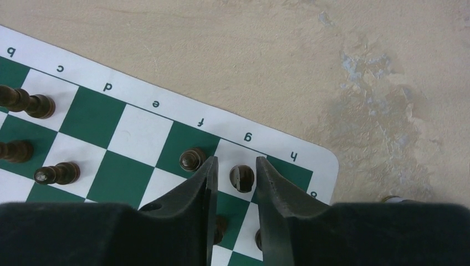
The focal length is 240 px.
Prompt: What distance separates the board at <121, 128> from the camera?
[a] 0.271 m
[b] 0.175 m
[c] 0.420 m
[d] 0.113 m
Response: [b] 0.175 m

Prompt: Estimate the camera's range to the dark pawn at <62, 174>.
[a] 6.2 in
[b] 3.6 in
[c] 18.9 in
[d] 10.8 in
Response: [a] 6.2 in

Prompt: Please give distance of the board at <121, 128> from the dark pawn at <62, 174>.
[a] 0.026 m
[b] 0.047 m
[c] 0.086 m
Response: [b] 0.047 m

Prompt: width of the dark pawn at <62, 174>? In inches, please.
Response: 0.5 in

